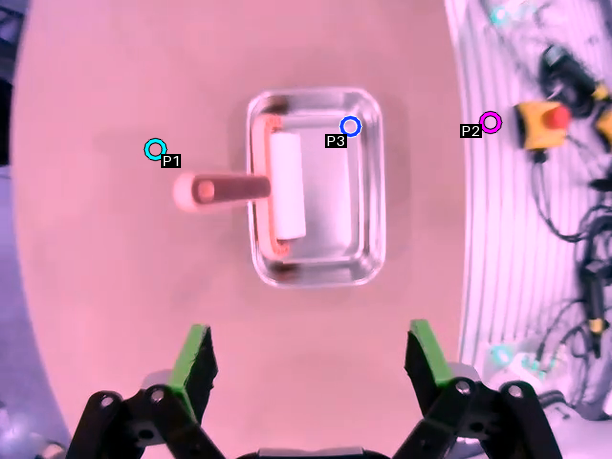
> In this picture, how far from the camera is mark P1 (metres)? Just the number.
0.360
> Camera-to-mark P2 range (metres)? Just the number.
0.514
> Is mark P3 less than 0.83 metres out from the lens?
Yes
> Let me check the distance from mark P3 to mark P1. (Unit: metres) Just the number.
0.219
